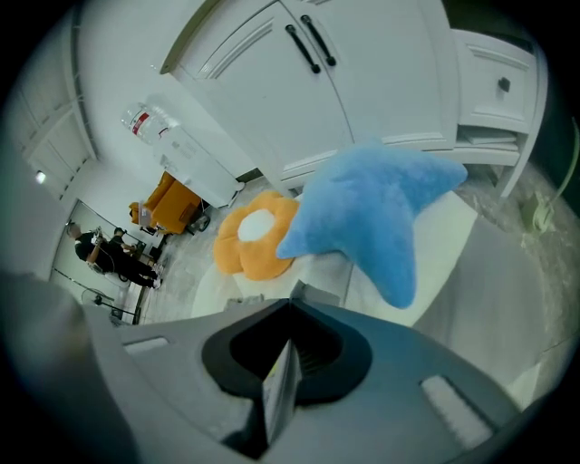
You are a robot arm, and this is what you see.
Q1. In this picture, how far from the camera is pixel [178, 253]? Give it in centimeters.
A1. 153.5 cm

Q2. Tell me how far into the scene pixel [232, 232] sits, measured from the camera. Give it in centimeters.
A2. 39.7 cm

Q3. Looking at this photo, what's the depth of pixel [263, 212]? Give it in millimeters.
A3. 409 mm

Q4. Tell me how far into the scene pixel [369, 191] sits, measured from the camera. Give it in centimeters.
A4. 15.4 cm

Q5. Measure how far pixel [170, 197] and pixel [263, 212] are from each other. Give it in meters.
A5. 1.456 m

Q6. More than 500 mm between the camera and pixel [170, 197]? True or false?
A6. true

